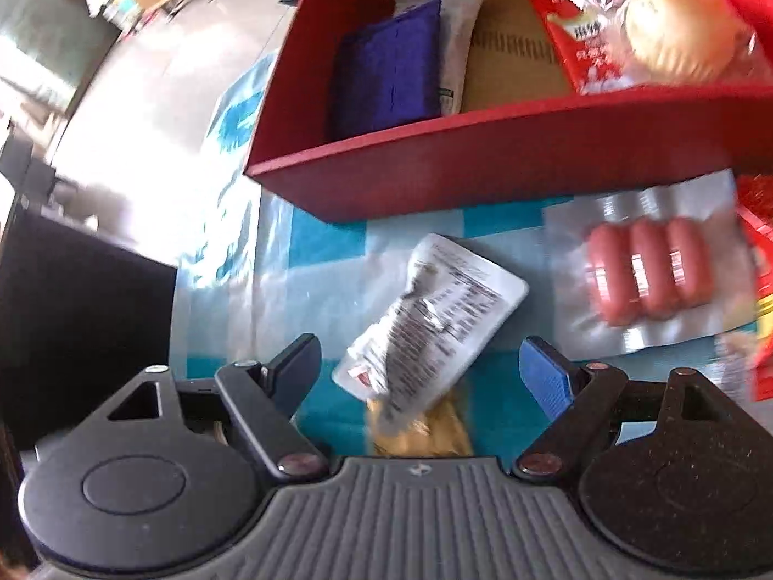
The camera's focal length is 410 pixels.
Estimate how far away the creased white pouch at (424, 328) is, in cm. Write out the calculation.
Physical size ≈ 8.1 cm
Edges: (367, 401), (482, 257)
Size in the image = √((482 − 367)² + (401 − 257)²) = 184 px
Depth = focal length × physical size / size in the image = 410 × 8.1 / 184 = 18.0 cm
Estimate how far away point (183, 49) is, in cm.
110.8
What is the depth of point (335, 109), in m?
0.223
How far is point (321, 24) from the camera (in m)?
0.236
